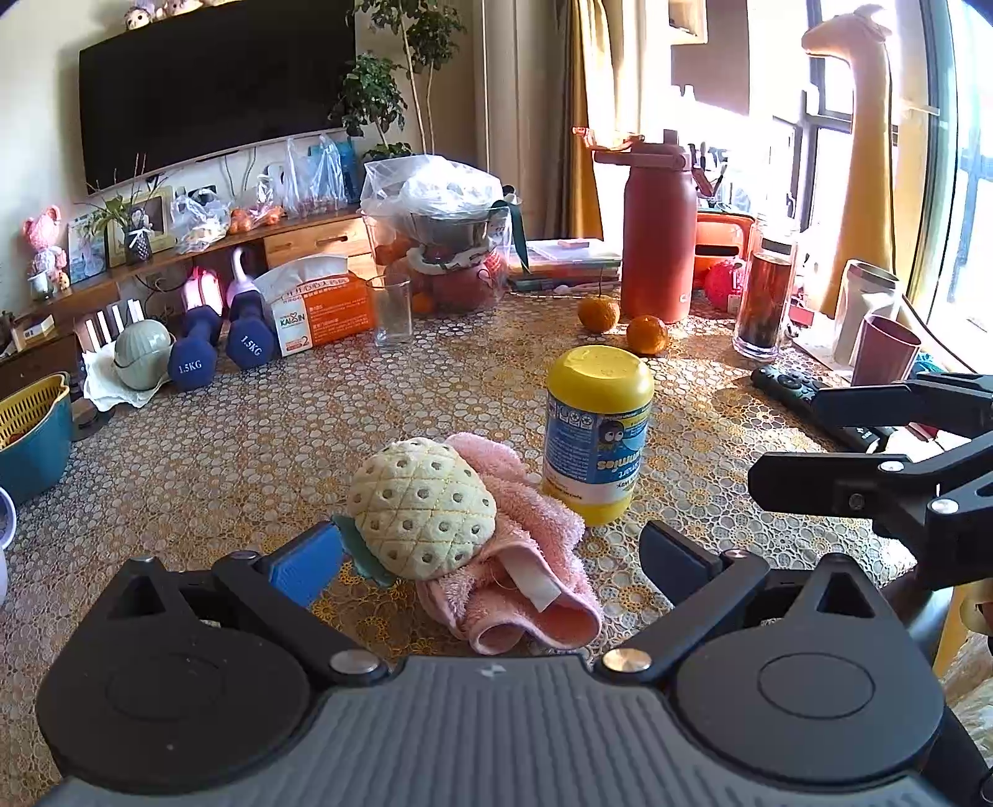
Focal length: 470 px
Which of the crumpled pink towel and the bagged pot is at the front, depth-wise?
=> the crumpled pink towel
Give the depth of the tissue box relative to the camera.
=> about 52.7 centimetres
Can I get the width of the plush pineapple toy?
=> about 6.7 centimetres
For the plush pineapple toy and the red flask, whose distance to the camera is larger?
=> the red flask
